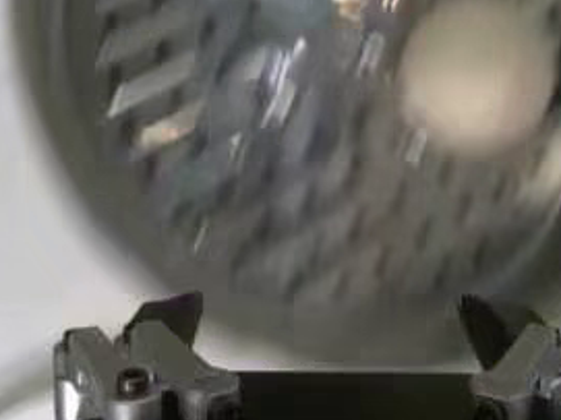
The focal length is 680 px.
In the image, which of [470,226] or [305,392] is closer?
[305,392]

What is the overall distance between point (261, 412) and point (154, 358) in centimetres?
2.9

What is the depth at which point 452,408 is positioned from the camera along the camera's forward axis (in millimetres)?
159

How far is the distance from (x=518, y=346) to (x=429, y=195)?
175 mm

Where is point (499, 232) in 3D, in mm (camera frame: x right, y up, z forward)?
(113, -12, 349)

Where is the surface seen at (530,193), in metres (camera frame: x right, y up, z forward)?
(0.130, 0.009, 0.348)

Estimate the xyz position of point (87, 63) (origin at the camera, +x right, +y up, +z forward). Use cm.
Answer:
(-8.8, 6.8, 30.9)

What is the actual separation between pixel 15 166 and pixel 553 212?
332mm

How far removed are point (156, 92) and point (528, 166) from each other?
7.58 inches

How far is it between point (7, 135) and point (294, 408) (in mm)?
354

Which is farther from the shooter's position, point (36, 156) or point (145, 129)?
point (36, 156)

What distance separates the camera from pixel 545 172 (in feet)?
1.137

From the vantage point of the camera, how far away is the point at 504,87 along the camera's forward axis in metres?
0.302

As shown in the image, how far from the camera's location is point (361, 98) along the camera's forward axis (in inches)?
13.25

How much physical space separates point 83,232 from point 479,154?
26.3cm

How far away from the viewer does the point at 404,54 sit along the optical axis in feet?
1.077

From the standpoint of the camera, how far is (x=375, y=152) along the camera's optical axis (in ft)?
1.118

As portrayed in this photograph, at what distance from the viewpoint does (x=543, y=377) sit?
0.164 m

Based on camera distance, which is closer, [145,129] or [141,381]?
[141,381]

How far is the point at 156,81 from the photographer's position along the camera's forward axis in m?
0.324

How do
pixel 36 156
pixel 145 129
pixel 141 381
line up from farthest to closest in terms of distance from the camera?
1. pixel 36 156
2. pixel 145 129
3. pixel 141 381

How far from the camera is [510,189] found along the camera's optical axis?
0.347m

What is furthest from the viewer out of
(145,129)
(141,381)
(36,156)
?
(36,156)
